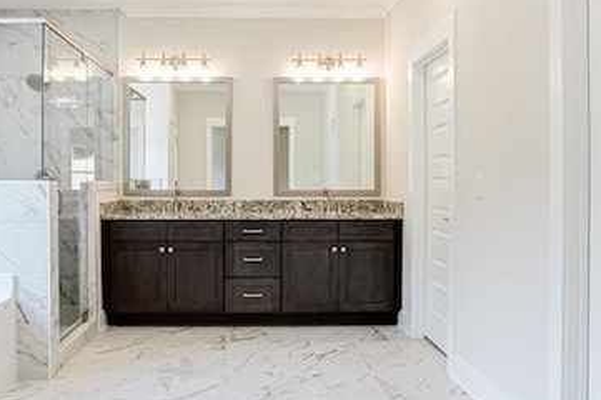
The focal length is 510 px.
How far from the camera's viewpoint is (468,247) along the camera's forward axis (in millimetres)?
2863

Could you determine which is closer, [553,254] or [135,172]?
[553,254]

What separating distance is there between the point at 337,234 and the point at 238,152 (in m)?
1.13

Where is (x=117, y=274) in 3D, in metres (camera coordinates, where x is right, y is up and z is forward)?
(-1.43, -0.58, 3.90)

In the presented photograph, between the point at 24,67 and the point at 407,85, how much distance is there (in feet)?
9.07

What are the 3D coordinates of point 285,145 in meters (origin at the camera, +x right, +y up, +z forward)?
(-0.14, 0.47, 4.43)

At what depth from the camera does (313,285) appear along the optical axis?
4.01 meters

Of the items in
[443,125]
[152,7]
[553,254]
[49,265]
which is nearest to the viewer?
[553,254]

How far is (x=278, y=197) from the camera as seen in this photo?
14.5 ft

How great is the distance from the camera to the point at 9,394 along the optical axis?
2654 millimetres

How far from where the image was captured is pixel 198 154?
436cm

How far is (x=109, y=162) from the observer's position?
13.9 feet

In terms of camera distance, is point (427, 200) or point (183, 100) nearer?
point (427, 200)

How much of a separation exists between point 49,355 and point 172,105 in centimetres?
228

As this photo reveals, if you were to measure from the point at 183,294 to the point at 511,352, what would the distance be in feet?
7.89

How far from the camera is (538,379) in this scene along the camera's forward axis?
2199 mm

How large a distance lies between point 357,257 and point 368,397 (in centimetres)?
143

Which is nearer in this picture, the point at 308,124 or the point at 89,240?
the point at 89,240

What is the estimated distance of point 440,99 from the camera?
136 inches

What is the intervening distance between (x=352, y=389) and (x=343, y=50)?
2.85 meters

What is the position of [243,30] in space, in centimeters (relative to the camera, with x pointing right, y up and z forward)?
(-50, 147, 440)

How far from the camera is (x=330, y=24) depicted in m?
4.47

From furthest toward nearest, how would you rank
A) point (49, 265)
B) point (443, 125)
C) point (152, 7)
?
point (152, 7)
point (443, 125)
point (49, 265)
